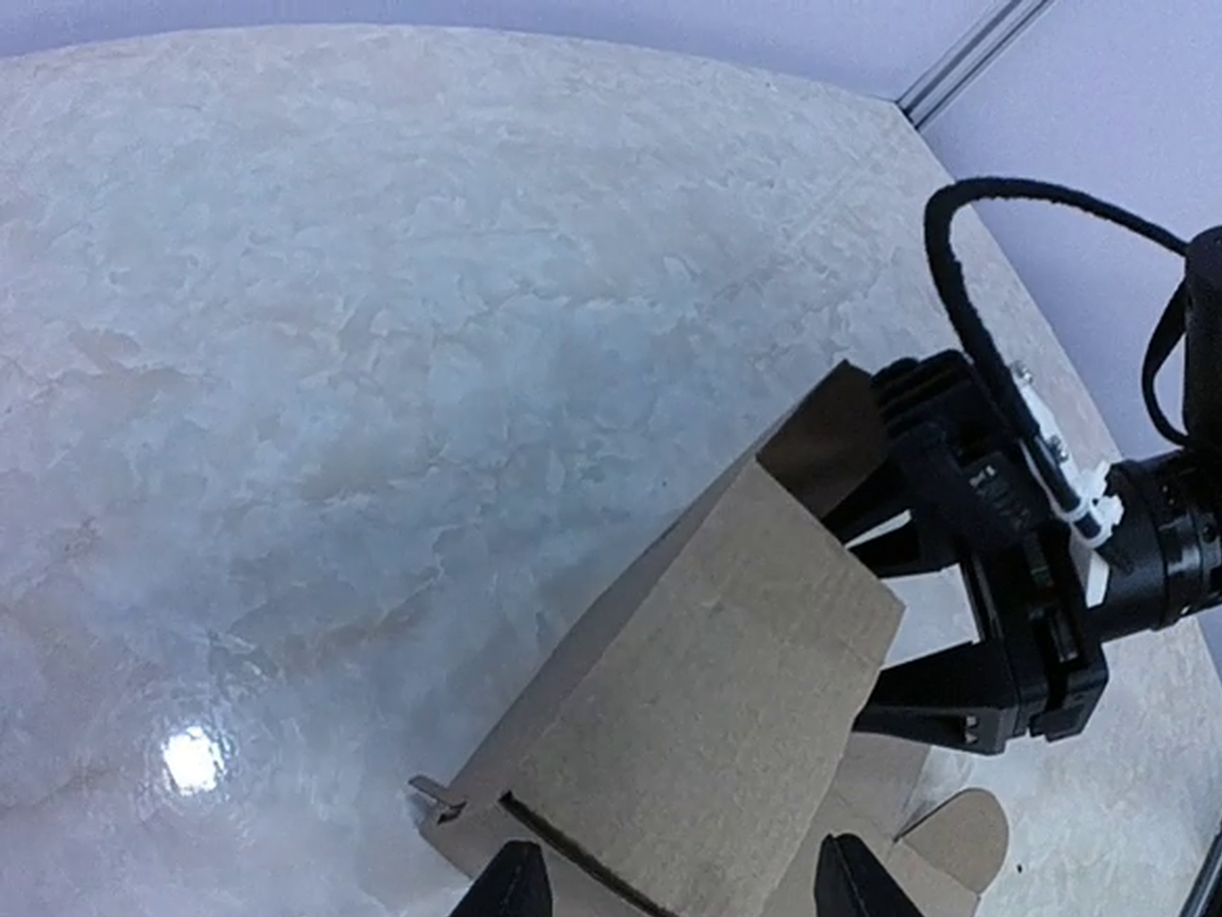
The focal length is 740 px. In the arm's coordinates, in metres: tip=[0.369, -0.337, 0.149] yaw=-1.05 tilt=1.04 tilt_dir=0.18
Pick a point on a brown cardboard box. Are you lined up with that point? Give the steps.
Brown cardboard box: at (666, 754)
Spot straight below the gripper: (582, 870)
Error right in the picture ≈ 0.017 m
Error up in the picture ≈ 0.023 m
Picture right, in the arm's axes = (cos(yaw), sin(yaw)) = (cos(-1.05), sin(-1.05)) = (0.498, -0.867)
Picture up, in the arm's axes = (-sin(yaw), cos(yaw)) = (0.867, 0.498)
Move = error right × picture right + error up × picture up = 0.017 × (0.498, -0.867) + 0.023 × (0.867, 0.498) = (0.028, -0.003) m
Target = tip + move = (0.369, -0.337) + (0.028, -0.003) = (0.397, -0.340) m
Length of the move = √(0.028² + (-0.003)²) = 0.028 m
Lined up (within 0.02 m)? 0.028 ≥ 0.02, so no
